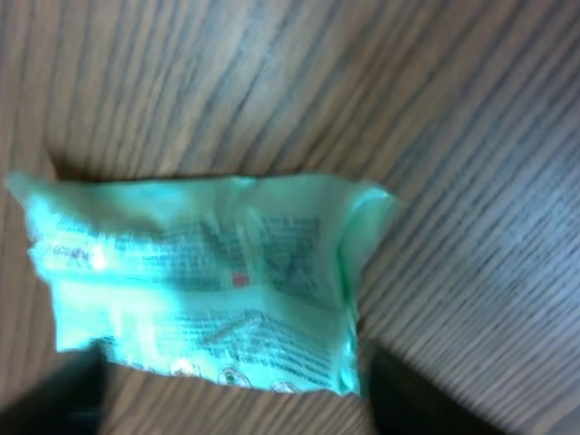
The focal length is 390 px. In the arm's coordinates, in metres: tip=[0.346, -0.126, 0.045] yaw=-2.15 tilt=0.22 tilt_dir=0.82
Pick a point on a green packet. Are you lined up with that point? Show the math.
Green packet: pixel (197, 270)
Where the gripper would land: (264, 268)
Error right in the picture ≈ -0.023 m
Error up in the picture ≈ -0.003 m
Picture right, in the arm's axes = (cos(yaw), sin(yaw)) = (cos(-2.15), sin(-2.15)) = (-0.547, -0.837)
Picture up, in the arm's axes = (-sin(yaw), cos(yaw)) = (0.837, -0.547)
Move = error right · picture right + error up · picture up = -0.023 · (-0.547, -0.837) + (-0.003) · (0.837, -0.547) = (0.010, 0.021) m
New position = tip + move = (0.346, -0.126) + (0.010, 0.021) = (0.356, -0.105) m
Length of the move = √(0.010² + 0.021²) = 0.023 m
Lined up (within 0.02 m)? 0.023 ≥ 0.02, so no
